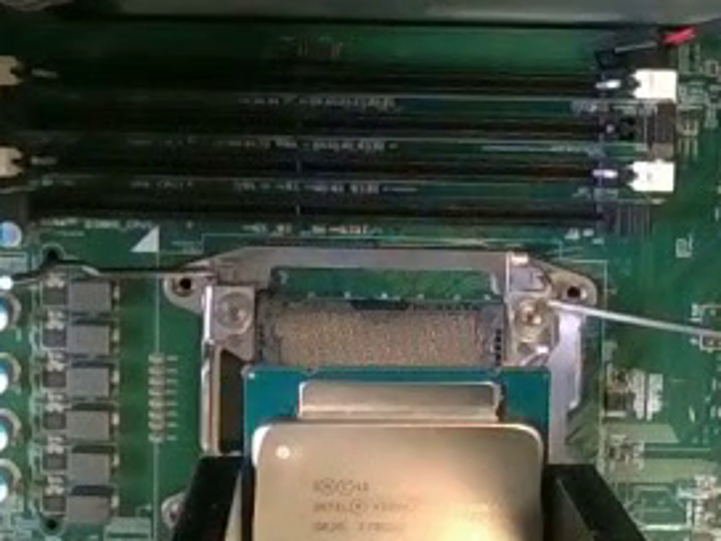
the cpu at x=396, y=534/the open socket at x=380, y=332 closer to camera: cpu
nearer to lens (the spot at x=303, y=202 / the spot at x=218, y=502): spot at x=218, y=502
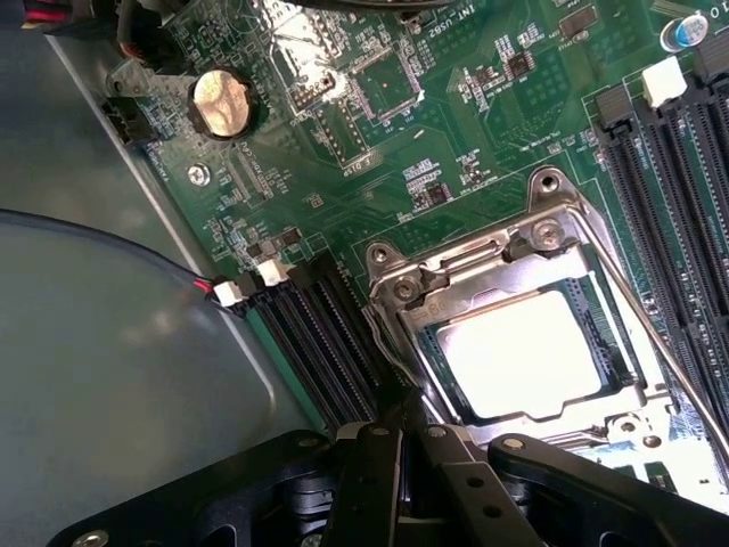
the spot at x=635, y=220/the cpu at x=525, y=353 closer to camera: spot at x=635, y=220
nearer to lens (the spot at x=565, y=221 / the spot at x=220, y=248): spot at x=565, y=221
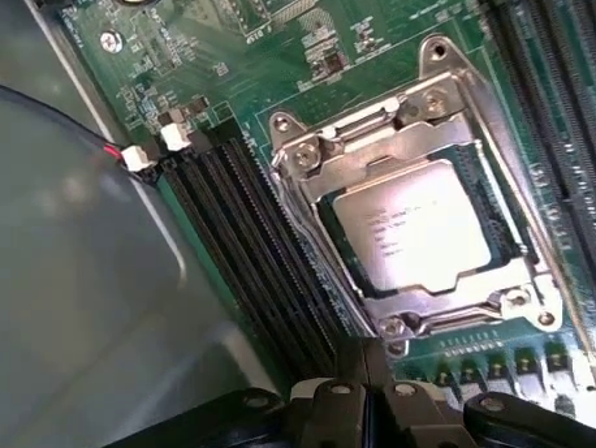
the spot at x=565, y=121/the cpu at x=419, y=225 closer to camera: spot at x=565, y=121
